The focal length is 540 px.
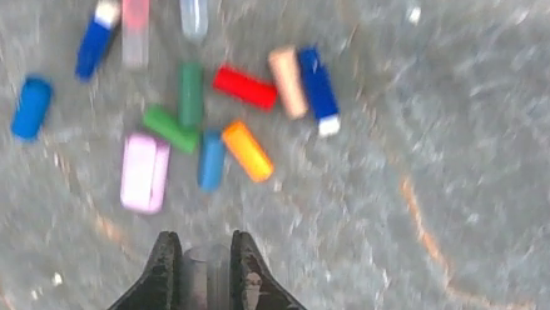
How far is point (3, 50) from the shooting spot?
10.64 inches

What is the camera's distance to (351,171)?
280mm

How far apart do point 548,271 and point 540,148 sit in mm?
71

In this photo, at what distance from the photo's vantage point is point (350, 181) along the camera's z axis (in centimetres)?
28.3

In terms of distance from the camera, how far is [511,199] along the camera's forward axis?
0.916 ft

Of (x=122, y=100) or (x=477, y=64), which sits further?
(x=122, y=100)

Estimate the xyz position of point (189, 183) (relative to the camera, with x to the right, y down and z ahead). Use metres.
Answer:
(-0.047, 0.015, 0.292)

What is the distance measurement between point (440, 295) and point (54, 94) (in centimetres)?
23.6

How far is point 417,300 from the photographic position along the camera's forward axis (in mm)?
309

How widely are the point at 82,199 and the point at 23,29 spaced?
3.88 inches

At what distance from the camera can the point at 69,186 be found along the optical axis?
11.80 inches

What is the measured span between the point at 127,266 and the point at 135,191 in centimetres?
6.6

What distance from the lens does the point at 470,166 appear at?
27.4cm

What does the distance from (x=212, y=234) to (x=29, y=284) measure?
132 millimetres

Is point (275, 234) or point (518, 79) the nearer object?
point (518, 79)

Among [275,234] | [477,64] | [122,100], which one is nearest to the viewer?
[477,64]

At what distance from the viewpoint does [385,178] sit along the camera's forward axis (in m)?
0.281

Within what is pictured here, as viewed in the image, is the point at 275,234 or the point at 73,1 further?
the point at 275,234

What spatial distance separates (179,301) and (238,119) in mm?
184

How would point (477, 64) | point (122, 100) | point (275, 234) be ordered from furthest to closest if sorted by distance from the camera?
point (275, 234)
point (122, 100)
point (477, 64)

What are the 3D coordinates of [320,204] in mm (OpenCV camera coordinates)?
(23, 26, 290)

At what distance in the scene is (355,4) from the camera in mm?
248

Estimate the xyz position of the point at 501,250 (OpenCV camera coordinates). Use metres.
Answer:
(0.116, 0.050, 0.291)
